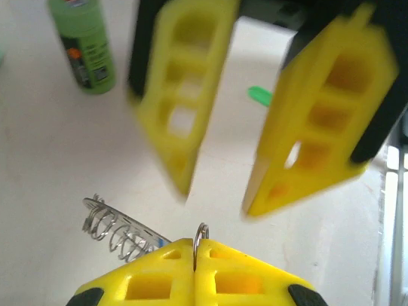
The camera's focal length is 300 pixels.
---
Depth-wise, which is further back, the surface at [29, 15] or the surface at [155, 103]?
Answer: the surface at [29, 15]
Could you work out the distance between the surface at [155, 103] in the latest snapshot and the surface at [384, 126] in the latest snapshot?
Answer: 6.1 cm
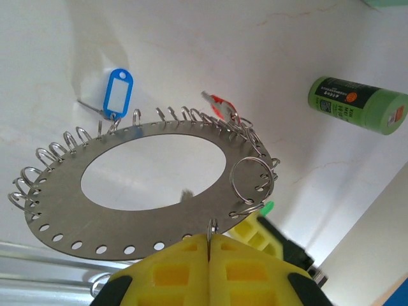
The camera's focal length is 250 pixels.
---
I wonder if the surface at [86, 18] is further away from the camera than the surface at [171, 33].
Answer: no
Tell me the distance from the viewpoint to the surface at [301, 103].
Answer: 35.8 cm
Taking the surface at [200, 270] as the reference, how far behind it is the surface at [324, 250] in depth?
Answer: 54.6 cm
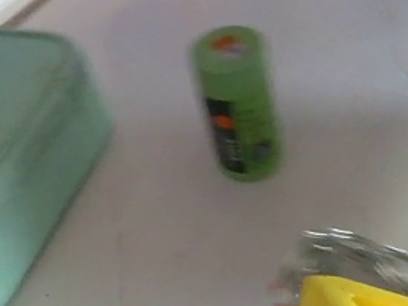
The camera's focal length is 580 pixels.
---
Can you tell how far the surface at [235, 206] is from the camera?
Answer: 42.7 cm
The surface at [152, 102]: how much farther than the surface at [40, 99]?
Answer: 10.7 cm
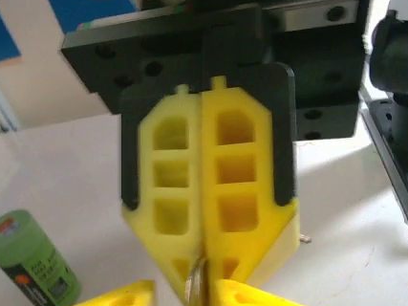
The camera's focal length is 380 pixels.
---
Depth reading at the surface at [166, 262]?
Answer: 10.2 cm
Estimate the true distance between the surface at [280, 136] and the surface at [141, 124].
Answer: 4.0 cm
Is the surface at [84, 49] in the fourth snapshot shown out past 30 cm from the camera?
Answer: no
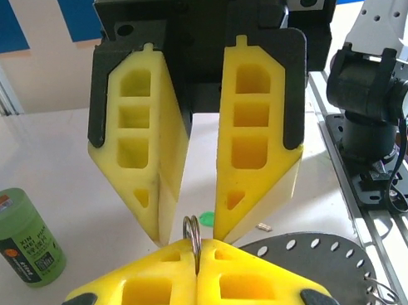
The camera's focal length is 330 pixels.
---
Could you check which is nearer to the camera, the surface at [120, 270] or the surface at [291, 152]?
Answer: the surface at [120, 270]
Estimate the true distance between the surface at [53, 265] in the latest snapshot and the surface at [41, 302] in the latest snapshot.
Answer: 3.7 cm
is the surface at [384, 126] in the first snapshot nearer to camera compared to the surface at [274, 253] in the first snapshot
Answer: yes
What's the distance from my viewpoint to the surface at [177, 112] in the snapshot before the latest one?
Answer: 10.9 cm
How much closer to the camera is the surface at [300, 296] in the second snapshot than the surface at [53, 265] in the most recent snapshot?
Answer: 30.6 cm
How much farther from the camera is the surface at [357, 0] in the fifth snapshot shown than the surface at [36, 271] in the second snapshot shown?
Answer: 32.8 cm
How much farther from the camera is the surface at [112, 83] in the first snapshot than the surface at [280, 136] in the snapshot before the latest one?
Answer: 24.8 cm
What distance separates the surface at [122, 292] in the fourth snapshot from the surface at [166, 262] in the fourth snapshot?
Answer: 2.2 cm
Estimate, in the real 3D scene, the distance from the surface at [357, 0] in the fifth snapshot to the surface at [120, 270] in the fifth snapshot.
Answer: 70.2 cm
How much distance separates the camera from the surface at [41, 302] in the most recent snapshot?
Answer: 34.8 cm
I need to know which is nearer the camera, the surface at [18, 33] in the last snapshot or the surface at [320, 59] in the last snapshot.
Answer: the surface at [320, 59] in the last snapshot
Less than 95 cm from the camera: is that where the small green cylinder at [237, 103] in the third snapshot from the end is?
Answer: yes
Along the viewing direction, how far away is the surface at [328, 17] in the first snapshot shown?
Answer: 7.7 cm
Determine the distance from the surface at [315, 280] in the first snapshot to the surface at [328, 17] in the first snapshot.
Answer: 24.9 cm
